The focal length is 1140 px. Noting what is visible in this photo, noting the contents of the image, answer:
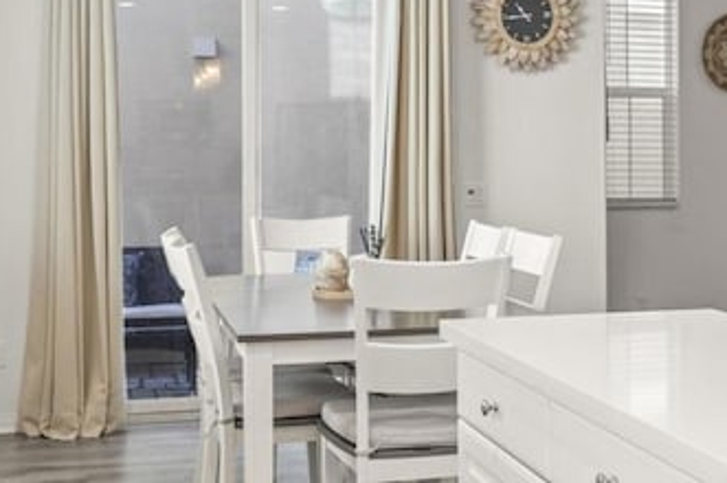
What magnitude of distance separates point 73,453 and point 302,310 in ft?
5.80

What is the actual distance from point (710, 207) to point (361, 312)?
4417 mm

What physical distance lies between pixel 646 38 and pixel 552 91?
132 cm

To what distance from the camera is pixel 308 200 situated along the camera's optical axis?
556 cm

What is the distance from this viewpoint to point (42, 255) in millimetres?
5043

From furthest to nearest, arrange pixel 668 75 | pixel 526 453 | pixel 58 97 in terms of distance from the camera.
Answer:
1. pixel 668 75
2. pixel 58 97
3. pixel 526 453

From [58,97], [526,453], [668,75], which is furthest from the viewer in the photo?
[668,75]

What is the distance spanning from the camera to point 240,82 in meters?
5.45

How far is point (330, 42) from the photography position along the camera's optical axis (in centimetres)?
555

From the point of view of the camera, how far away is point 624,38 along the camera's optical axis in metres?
6.59

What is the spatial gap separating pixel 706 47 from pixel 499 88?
1.82 metres

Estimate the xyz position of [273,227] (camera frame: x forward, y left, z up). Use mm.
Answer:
(4731, 370, 61)

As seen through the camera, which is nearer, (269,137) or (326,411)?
(326,411)

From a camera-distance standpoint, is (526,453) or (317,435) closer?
(526,453)

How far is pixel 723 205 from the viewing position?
6785 millimetres

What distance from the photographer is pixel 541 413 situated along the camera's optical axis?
1.81m

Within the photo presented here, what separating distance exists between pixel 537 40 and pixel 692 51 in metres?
1.59

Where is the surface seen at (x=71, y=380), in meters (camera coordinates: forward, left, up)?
(5.02, 1.25, -0.60)

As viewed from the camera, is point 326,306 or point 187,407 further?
point 187,407

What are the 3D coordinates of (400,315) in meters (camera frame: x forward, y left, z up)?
(3.24, -0.11, -0.21)

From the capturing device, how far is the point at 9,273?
5139 mm

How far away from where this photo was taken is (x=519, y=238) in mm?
3773

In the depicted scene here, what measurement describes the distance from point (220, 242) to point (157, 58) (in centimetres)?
92
